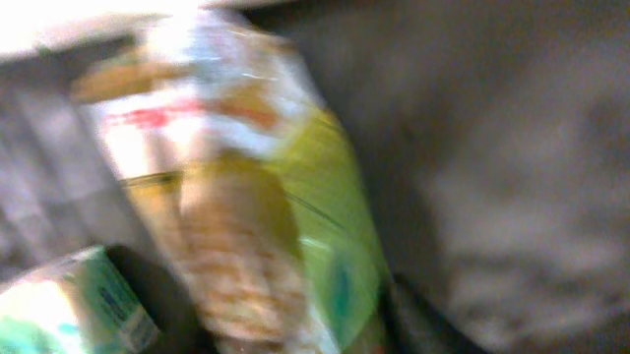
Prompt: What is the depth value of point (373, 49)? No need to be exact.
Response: 11 cm

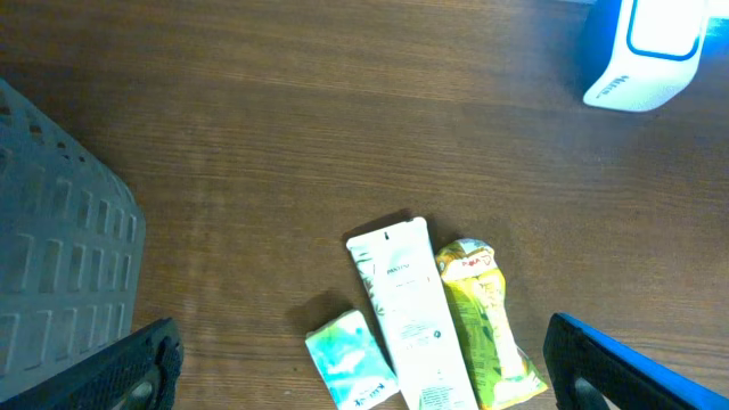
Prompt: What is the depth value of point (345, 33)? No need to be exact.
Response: 41 cm

